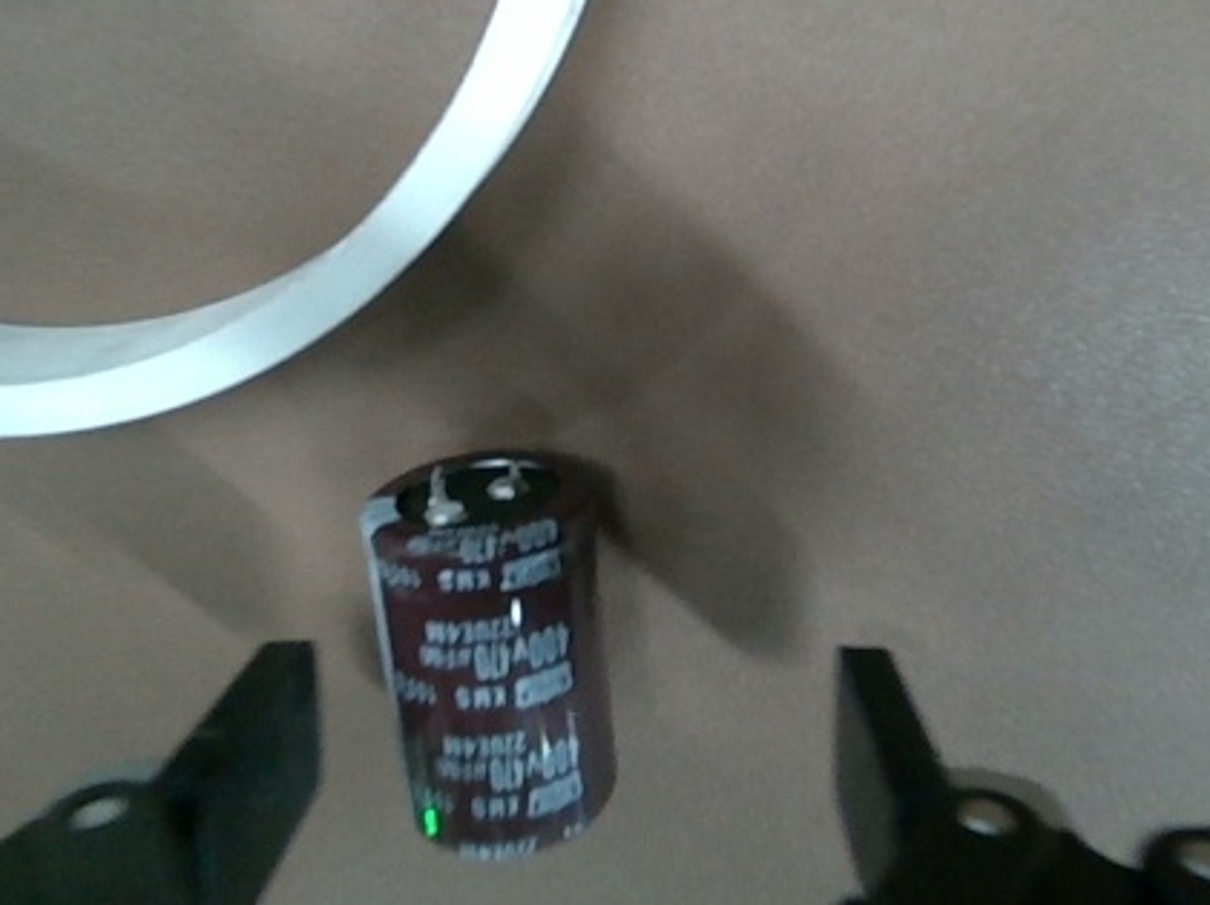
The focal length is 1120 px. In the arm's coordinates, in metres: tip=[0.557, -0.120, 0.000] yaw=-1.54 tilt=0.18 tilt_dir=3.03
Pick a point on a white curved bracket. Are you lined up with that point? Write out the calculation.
White curved bracket: at (406, 182)
Spot straight below the gripper: (574, 726)
Error right in the image: about -0.014 m
Error up in the image: about 0.084 m
Image right, in the arm's axes = (cos(yaw), sin(yaw)) = (cos(-1.54), sin(-1.54)) = (0.031, -1.000)
Image up, in the arm's axes = (-sin(yaw), cos(yaw)) = (1.000, 0.031)
Move = error right * image right + error up * image up = -0.014 * (0.031, -1.000) + 0.084 * (1.000, 0.031) = (0.084, 0.017) m
Goal = tip + move = (0.557, -0.120) + (0.084, 0.017) = (0.641, -0.103) m
Length of the move = sqrt(0.084^2 + 0.017^2) = 0.086 m
Lined up (within 0.02 m)? 0.086 >= 0.02, so no
